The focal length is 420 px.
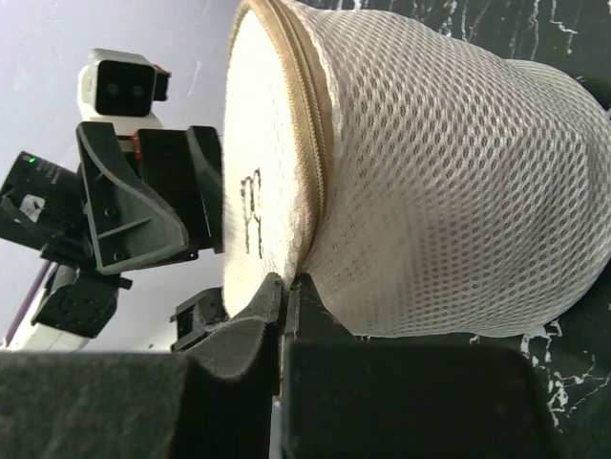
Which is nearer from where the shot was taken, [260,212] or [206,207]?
[260,212]

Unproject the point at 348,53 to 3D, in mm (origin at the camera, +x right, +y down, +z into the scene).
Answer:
(15, -59, 139)

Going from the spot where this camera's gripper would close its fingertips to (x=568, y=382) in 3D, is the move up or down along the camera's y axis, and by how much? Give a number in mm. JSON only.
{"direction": "down", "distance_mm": 58}

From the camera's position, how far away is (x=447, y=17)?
0.320 m

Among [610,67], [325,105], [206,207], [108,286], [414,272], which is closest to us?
[325,105]

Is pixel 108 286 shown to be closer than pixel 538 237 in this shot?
No

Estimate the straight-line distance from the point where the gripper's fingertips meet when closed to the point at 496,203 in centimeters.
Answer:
8.4

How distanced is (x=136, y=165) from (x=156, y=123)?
0.060 m

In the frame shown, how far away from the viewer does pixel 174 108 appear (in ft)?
2.251

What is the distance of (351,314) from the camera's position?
163 millimetres

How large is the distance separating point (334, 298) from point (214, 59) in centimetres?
63.6

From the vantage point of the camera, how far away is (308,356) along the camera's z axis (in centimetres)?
3.4

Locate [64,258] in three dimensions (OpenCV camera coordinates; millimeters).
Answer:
(-205, 25, 351)

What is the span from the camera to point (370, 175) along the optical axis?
13.8 centimetres

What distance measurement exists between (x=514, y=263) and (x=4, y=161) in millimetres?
715

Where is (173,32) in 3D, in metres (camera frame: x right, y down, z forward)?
(-0.210, -0.312, 0.659)

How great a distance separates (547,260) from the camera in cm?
17.1

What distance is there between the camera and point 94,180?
26.4 centimetres

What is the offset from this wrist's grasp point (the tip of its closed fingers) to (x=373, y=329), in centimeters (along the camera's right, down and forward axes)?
(3.5, 2.3, 2.5)

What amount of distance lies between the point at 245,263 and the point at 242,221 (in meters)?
0.020

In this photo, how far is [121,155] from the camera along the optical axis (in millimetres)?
264

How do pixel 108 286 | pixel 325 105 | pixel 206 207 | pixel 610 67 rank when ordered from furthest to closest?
pixel 108 286 > pixel 206 207 > pixel 610 67 > pixel 325 105

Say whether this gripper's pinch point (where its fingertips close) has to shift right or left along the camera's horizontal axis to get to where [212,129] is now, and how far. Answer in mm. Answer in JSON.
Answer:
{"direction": "left", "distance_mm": 67}

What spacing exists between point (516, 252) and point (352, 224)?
74mm

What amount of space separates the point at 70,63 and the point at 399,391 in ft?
2.432

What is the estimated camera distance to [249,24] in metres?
0.151

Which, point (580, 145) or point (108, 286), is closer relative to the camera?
point (580, 145)
